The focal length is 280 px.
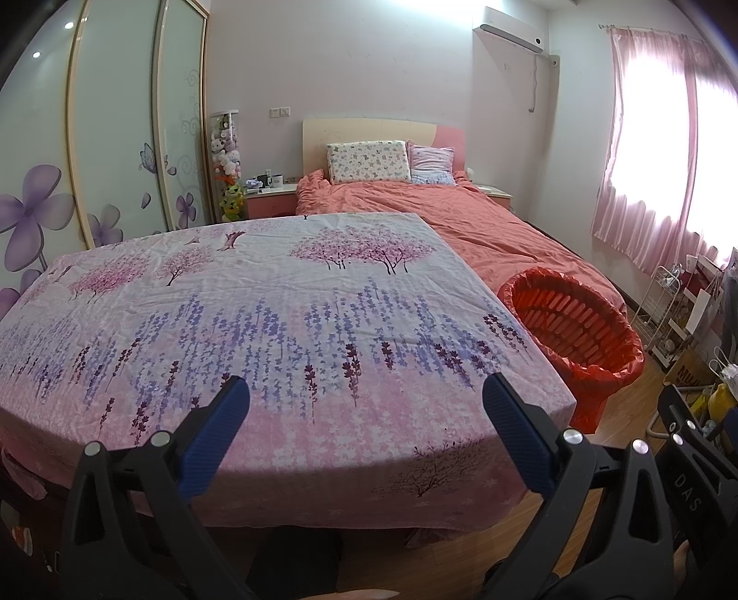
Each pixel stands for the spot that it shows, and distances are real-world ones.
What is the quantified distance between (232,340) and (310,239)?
0.29 meters

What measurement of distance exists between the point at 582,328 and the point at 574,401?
0.32 meters

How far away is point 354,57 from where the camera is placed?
1.74 meters

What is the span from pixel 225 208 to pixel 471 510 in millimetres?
2490

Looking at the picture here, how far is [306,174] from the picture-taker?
7.171 ft

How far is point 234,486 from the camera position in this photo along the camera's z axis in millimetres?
173

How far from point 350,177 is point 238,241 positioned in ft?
5.75

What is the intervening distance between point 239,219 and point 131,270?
6.503ft

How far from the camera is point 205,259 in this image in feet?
1.49

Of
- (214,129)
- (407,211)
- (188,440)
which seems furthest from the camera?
(214,129)

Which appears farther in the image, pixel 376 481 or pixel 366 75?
pixel 366 75

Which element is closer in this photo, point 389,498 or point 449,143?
point 389,498

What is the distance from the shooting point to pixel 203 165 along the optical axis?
1919 mm

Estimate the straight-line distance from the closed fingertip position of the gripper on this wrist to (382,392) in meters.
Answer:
0.13

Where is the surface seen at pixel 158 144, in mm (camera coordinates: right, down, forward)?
(-1254, -939, 1149)

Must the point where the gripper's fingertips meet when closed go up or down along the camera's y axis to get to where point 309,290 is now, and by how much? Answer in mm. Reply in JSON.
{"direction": "up", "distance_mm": 50}

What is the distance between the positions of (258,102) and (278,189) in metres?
0.84

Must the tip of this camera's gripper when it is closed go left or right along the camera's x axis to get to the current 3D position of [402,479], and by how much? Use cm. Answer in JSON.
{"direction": "right", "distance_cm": 2.9}

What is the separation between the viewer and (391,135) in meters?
2.14

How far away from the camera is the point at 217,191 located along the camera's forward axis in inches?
82.28

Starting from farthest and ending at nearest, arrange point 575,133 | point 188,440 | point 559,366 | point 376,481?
point 575,133, point 559,366, point 376,481, point 188,440

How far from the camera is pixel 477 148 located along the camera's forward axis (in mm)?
2422

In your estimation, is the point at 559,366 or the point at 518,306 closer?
the point at 559,366

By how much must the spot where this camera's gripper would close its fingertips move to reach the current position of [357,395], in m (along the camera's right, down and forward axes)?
(-0.009, 0.050, 0.115)

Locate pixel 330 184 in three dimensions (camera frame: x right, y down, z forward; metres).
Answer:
(-0.284, -0.885, 2.022)

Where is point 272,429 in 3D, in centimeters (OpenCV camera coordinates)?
(-7.9, 10.6, 20.8)

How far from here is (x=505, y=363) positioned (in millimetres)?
277
